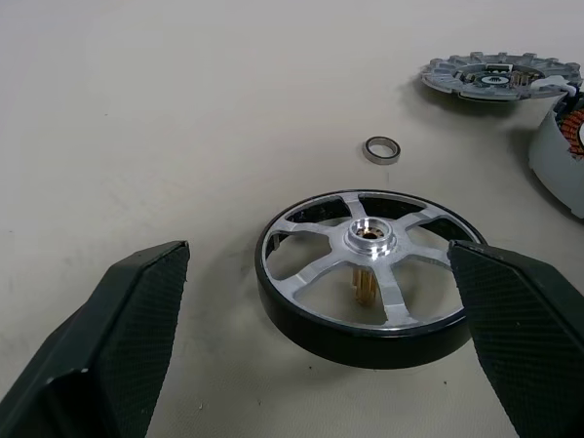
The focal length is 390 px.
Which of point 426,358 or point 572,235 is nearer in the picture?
point 426,358

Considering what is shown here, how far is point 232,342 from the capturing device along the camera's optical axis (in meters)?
0.136

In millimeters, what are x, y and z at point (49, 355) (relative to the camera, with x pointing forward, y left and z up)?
(57, 37, -21)

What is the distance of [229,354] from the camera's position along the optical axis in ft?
0.437

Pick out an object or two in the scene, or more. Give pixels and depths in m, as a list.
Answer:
- silver-rimmed spoked rotor (365,273): 0.139 m

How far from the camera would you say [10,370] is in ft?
0.411

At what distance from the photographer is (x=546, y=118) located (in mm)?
196

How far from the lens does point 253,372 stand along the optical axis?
0.130 metres

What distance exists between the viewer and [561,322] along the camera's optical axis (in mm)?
63

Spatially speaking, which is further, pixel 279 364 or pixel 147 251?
pixel 279 364

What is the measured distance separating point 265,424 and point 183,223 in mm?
89

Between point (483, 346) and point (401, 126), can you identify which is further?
point (401, 126)

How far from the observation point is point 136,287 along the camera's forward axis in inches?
2.73

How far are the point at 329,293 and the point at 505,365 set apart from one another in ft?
0.256

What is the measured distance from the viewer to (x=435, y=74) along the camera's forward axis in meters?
0.246

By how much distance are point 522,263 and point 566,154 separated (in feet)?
0.439

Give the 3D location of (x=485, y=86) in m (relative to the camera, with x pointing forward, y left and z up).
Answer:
(0.234, -0.118, 0.081)

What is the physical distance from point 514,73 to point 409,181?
0.118 meters
